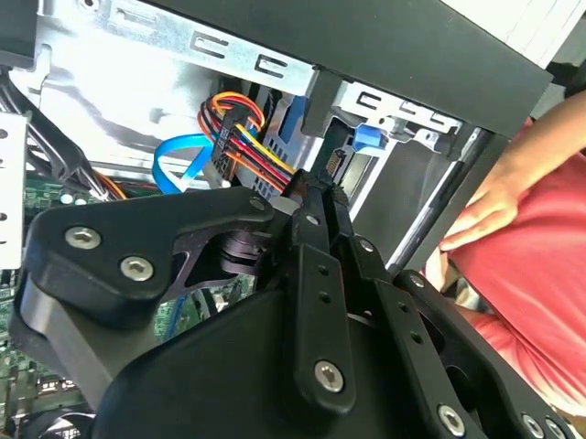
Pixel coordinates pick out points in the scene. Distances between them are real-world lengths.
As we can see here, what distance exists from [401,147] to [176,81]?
17.4 centimetres

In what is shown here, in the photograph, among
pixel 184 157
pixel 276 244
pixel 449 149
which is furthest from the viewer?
pixel 184 157

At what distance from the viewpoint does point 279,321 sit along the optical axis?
7.9 cm

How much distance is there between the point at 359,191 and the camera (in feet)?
0.666

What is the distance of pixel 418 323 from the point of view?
8.8 centimetres

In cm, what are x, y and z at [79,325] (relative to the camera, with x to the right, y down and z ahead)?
(-3.8, 1.9, 6.4)

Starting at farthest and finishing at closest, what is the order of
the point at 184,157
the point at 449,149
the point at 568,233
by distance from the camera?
the point at 568,233
the point at 184,157
the point at 449,149

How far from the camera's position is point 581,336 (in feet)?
2.003

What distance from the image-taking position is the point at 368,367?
0.077 meters

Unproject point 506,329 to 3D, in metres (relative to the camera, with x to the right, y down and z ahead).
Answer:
(0.418, 0.217, 0.698)

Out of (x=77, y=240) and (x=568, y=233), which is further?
(x=568, y=233)

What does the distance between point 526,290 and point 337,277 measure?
729 mm

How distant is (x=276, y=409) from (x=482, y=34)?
0.162 meters

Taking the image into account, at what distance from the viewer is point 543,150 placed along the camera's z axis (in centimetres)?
51.8

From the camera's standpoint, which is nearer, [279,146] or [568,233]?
[279,146]

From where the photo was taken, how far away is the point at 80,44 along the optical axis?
234 mm

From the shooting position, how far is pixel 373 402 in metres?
0.069

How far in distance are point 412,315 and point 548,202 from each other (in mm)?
724

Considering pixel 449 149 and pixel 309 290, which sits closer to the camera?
pixel 309 290

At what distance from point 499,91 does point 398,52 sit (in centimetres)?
6.9

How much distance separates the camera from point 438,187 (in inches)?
8.19

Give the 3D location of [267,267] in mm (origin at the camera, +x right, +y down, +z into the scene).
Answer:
(-7, 16, 115)
